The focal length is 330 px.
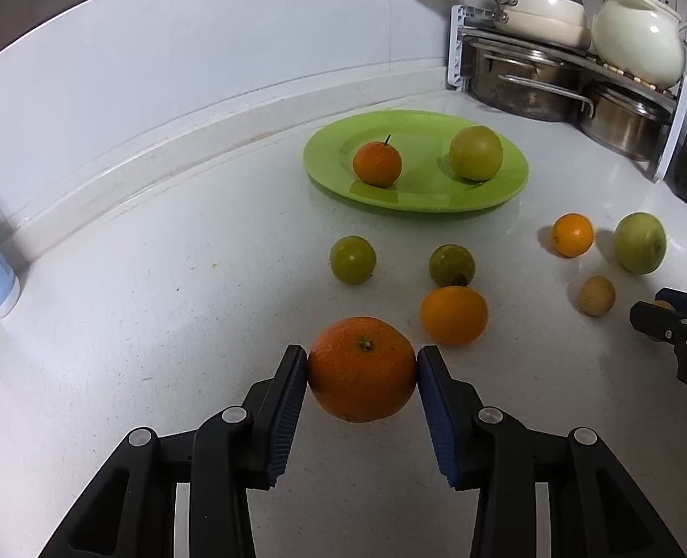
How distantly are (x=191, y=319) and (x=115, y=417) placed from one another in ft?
0.273

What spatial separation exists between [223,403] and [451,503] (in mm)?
122

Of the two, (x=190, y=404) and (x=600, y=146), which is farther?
(x=600, y=146)

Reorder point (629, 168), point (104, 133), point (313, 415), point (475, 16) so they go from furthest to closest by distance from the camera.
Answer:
point (475, 16) > point (629, 168) > point (104, 133) > point (313, 415)

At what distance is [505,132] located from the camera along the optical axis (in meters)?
0.370

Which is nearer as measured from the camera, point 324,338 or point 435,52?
point 324,338

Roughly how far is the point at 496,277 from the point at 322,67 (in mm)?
369

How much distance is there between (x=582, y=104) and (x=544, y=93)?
0.073 meters

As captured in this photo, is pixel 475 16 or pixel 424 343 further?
pixel 475 16

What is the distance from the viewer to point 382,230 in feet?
0.790

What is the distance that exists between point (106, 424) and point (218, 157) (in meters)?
0.319

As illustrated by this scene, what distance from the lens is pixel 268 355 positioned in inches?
6.89

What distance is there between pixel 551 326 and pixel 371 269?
0.389 feet

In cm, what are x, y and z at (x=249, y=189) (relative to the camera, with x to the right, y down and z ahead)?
(-9.1, -8.5, 29.8)

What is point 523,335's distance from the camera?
0.553 feet

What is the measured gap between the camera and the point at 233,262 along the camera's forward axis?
0.229 meters

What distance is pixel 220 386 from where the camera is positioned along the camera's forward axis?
0.536 ft

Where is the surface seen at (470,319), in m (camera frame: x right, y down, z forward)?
(0.063, 0.020, 0.154)

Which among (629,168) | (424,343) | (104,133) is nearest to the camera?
(424,343)

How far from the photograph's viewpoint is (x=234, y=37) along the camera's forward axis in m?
0.291

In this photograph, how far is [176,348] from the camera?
180 mm

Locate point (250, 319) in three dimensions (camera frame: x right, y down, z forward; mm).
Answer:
(-56, 24, 193)

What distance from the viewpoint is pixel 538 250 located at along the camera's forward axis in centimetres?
21.5
